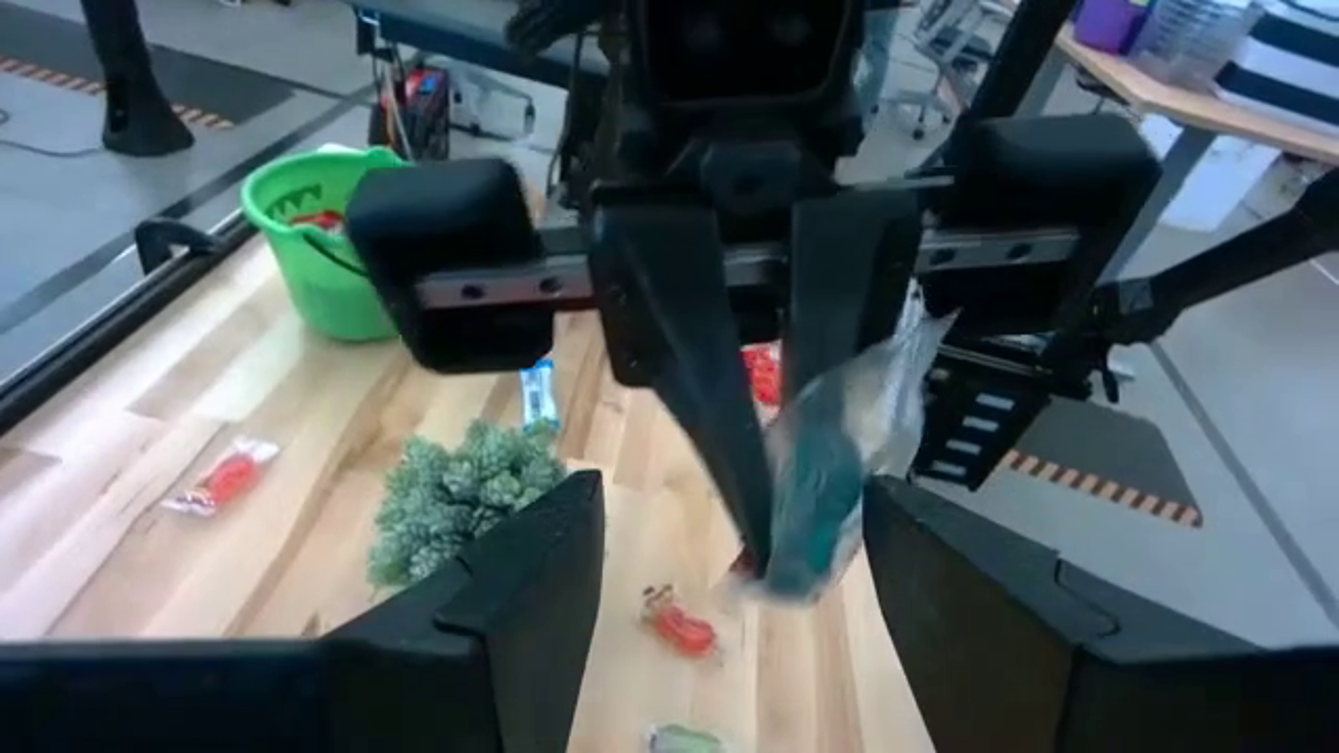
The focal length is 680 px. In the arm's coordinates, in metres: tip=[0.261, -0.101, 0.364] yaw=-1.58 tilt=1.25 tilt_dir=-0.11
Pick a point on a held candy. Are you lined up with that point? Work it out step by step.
Held candy: at (827, 471)
Going straight down, the gripper lands: below the image
Offset right in the image ≈ 0.018 m
Offset up in the image ≈ 0.011 m
Image right, in the arm's axes = (cos(yaw), sin(yaw)) = (cos(-1.58), sin(-1.58)) = (-0.009, -1.000)
Image up, in the arm's axes = (-sin(yaw), cos(yaw)) = (1.000, -0.009)
Move = offset right × image right + offset up × image up = 0.018 × (-0.009, -1.000) + 0.011 × (1.000, -0.009) = (0.011, -0.018) m
Goal = tip + move = (0.261, -0.101) + (0.011, -0.018) = (0.272, -0.119) m
Length of the move = √(0.011² + (-0.018)²) = 0.021 m
Lined up (within 0.02 m)? 0.021 ≥ 0.02, so no
